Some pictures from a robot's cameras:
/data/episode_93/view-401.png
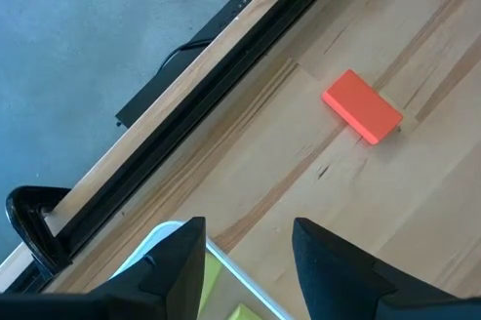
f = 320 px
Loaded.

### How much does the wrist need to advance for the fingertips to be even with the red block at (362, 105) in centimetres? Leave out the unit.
16.8

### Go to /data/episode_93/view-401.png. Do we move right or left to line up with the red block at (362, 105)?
right

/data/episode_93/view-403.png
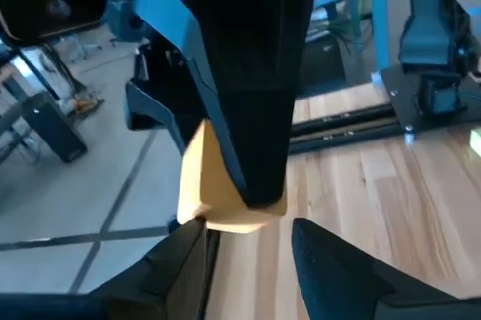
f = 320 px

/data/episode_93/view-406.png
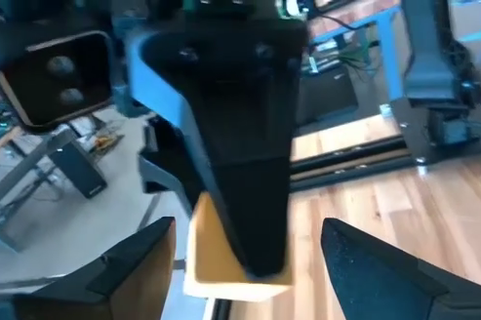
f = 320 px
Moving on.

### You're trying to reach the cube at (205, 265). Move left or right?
left

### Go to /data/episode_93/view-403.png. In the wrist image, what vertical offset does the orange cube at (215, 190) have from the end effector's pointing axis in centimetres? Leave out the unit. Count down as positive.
-1.9

